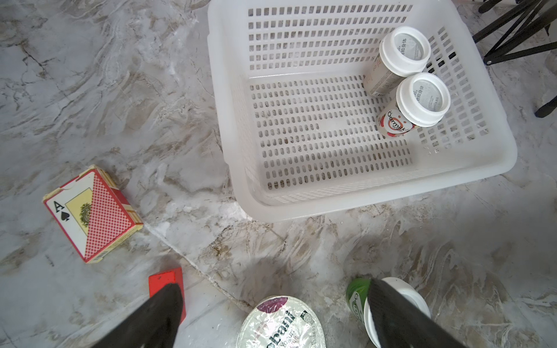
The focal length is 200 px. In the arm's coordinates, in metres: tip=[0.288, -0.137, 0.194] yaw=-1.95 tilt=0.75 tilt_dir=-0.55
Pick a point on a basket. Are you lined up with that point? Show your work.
Basket: at (376, 192)
Where the gripper would land if lowered straight down: (255, 256)
Offset right in the image ≈ 0.113 m
Offset up in the image ≈ 0.063 m
Image right, in the arm's axes = (cos(yaw), sin(yaw)) = (cos(-1.95), sin(-1.95)) = (-0.370, -0.929)
Image up, in the arm's axes = (-sin(yaw), cos(yaw)) = (0.929, -0.370)
Move = offset right * image right + offset up * image up = 0.113 * (-0.370, -0.929) + 0.063 * (0.929, -0.370) = (0.017, -0.128) m
Goal = tip + move = (0.288, -0.137) + (0.017, -0.128) = (0.305, -0.265) m
Distance to move = sqrt(0.017^2 + (-0.128)^2) = 0.129 m
Lined up (within 0.02 m)? 0.129 >= 0.02, so no
